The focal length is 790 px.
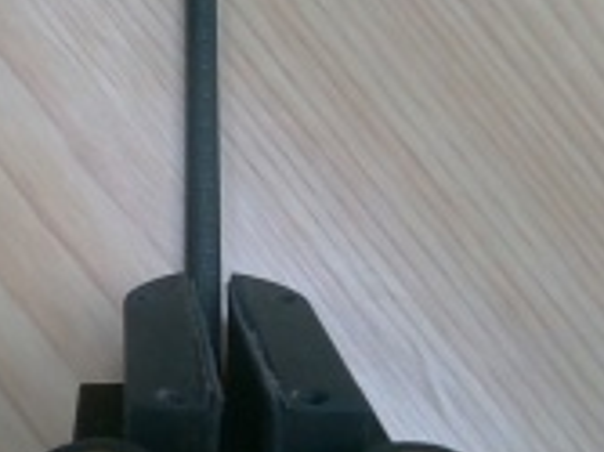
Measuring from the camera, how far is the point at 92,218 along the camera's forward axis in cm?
11.5

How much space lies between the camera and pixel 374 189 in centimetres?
12.5

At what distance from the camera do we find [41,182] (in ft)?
0.380

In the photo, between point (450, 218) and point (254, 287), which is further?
point (450, 218)

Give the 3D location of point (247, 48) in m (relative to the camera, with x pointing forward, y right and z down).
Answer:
(0.129, -0.009, -0.028)

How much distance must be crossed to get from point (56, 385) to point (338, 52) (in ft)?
0.225

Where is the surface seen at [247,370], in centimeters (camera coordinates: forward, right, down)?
(8.2, -0.6, 1.5)

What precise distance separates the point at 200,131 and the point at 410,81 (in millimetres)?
34

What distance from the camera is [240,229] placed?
119 mm

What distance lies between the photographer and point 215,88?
12.6 cm

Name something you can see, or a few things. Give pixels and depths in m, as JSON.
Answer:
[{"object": "rod", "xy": [204, 84], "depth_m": 0.125}]

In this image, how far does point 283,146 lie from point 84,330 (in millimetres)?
42

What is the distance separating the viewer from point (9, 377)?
10.5cm

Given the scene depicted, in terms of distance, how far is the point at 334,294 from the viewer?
118 millimetres

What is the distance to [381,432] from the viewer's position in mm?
76

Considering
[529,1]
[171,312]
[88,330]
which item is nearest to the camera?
[171,312]

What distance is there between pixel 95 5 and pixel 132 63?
0.012 metres

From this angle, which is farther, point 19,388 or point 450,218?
point 450,218
